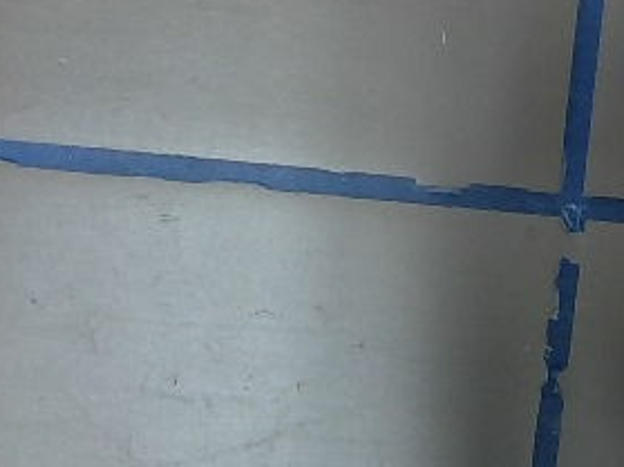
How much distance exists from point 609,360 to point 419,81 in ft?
0.447

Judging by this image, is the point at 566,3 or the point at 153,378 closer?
the point at 566,3

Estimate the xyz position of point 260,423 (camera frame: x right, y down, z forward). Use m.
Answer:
(-0.020, 0.076, 0.432)

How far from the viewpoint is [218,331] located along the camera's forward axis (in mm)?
426

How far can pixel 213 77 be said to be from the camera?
16.06 inches

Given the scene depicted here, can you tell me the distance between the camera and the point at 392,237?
41.2 centimetres

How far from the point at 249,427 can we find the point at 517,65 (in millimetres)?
181

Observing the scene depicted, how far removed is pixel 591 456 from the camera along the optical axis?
1.376 feet

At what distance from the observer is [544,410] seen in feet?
1.371

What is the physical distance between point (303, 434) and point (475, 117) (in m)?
0.146

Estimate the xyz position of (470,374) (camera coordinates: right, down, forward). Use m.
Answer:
(0.064, 0.057, 0.418)

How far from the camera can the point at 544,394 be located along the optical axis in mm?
417

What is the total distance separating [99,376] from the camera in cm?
43.5

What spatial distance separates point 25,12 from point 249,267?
13.0 centimetres

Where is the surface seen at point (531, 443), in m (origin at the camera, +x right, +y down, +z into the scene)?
(0.089, 0.086, 0.421)

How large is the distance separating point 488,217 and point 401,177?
1.50 inches

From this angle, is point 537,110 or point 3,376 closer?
point 537,110

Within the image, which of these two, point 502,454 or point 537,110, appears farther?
point 502,454

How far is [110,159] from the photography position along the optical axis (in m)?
0.418

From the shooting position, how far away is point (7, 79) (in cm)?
41.7
